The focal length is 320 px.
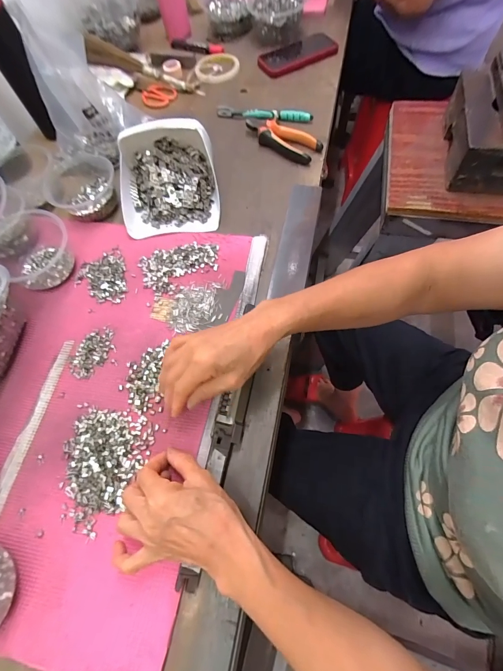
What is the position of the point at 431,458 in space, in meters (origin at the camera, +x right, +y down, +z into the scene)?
(0.222, 0.152, 0.399)

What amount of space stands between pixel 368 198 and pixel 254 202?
18.84 inches

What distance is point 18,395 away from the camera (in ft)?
1.351

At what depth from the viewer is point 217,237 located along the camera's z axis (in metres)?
0.494

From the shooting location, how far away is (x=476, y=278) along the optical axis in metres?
0.320

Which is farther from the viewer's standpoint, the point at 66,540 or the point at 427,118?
the point at 427,118

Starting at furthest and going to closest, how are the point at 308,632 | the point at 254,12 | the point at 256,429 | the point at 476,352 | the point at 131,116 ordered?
the point at 254,12, the point at 131,116, the point at 256,429, the point at 476,352, the point at 308,632

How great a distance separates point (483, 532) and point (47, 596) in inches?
15.64

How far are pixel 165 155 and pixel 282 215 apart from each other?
20.9 cm

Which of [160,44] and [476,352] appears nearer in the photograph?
[476,352]

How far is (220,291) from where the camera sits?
451 millimetres

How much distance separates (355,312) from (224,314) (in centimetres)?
17.1

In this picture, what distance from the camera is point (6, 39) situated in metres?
0.503

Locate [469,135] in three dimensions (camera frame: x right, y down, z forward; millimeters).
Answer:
(339, -310, 503)

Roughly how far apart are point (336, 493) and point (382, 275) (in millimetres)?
360

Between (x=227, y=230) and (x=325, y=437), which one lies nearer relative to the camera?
(x=227, y=230)

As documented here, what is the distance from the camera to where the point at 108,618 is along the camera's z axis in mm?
307

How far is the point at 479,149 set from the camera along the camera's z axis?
1.583 ft

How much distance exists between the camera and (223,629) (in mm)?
303

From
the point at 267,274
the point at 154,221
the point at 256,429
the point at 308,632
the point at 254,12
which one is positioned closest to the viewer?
the point at 308,632

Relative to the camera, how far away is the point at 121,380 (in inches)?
16.07

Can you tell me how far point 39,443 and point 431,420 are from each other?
49.5 cm

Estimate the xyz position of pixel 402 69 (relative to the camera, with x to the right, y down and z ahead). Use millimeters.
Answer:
(486, -852, 1036)
